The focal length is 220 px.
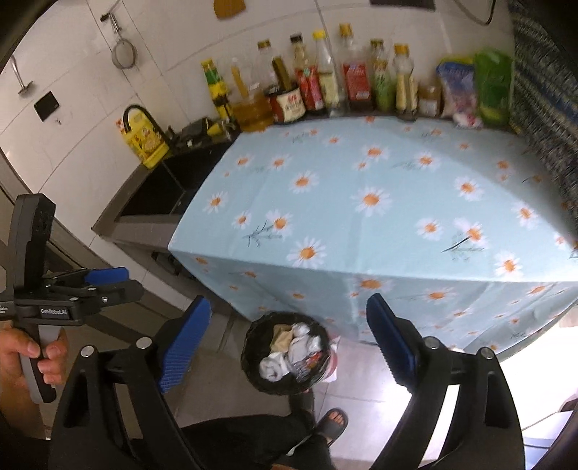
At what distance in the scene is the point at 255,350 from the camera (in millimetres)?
605

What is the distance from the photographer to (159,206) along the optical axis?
792 mm

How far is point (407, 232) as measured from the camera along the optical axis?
279mm

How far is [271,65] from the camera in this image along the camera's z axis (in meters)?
0.436

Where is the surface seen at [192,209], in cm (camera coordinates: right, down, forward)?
(-21.0, -6.8, 46.4)

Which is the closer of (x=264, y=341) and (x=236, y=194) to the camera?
(x=236, y=194)

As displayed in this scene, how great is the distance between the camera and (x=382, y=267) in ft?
0.868

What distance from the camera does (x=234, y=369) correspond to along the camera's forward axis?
3.429ft

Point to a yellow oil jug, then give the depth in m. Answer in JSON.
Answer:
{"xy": [146, 142], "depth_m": 0.697}

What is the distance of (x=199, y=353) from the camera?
1.137 m

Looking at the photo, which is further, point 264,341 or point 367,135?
point 264,341

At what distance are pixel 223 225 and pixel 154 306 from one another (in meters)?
0.788

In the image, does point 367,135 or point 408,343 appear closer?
point 408,343

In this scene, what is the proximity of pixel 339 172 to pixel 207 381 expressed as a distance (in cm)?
126.1

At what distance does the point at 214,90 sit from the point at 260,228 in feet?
1.655

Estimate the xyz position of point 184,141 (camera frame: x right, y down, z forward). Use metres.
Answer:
(-0.402, -0.387, 0.744)

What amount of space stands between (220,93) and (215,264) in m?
0.521

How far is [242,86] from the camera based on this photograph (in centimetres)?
48.3
